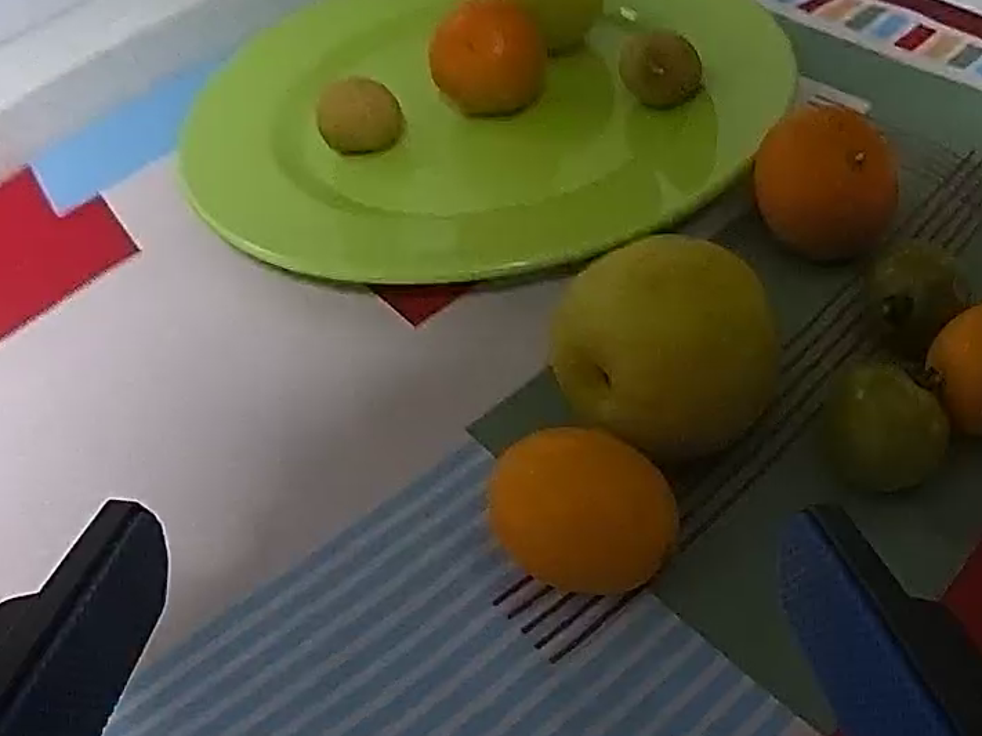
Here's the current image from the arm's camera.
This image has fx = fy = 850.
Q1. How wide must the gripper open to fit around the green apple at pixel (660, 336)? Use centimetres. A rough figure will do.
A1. 5 cm.

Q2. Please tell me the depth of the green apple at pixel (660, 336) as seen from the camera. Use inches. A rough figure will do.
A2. 6 in.

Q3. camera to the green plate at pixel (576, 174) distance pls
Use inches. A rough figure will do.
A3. 10 in.

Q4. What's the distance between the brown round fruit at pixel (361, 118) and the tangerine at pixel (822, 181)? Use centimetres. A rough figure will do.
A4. 15 cm.

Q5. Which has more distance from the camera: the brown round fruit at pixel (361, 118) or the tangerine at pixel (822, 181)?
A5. The brown round fruit.

